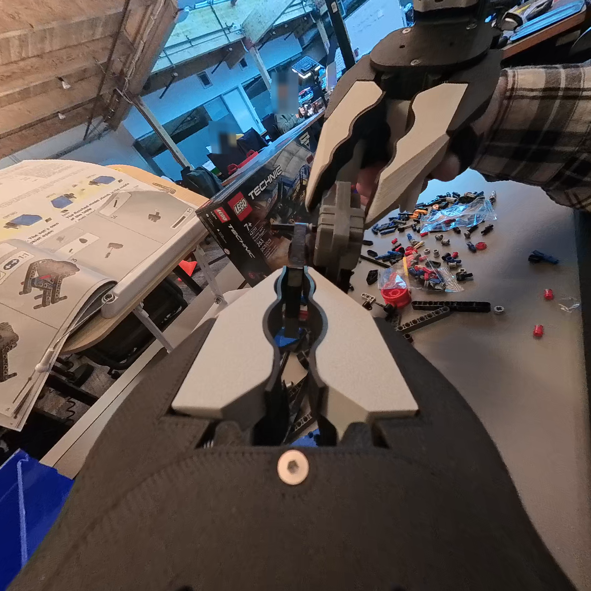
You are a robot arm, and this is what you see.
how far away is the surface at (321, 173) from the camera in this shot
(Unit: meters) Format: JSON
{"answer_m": 0.145}
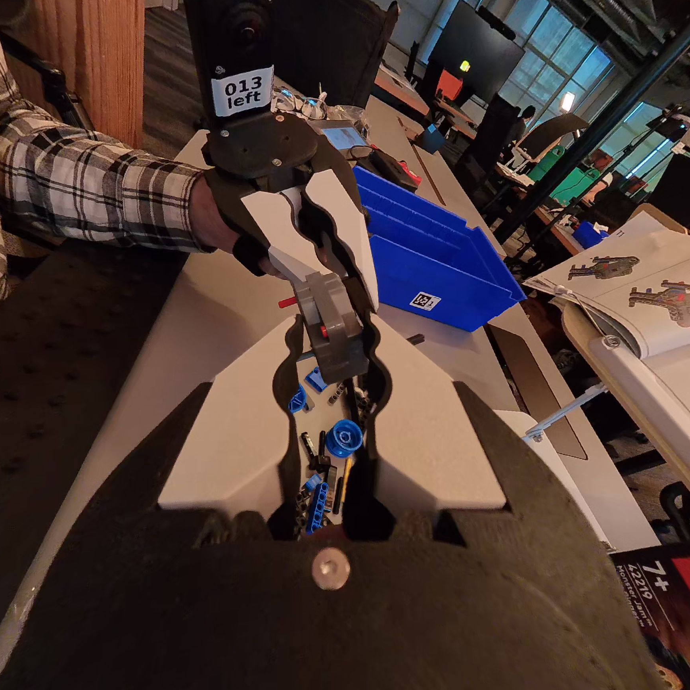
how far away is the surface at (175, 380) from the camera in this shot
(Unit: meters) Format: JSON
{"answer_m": 0.273}
